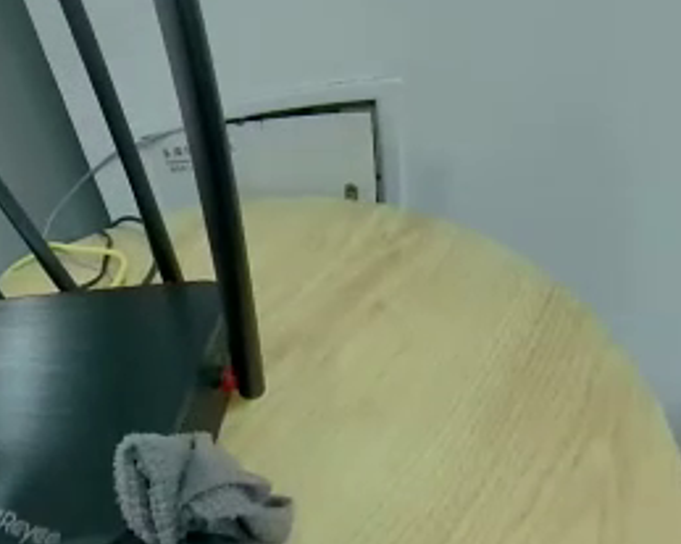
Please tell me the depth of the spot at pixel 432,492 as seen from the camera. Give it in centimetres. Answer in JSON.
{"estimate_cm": 14.4}
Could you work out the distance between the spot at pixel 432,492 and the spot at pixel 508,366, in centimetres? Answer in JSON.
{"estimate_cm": 8.1}
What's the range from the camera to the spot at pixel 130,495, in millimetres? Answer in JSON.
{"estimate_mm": 81}
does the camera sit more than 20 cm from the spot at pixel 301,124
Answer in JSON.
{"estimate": true}
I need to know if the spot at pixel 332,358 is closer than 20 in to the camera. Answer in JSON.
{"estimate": true}
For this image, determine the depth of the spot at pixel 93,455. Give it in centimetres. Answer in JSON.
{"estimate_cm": 10.4}
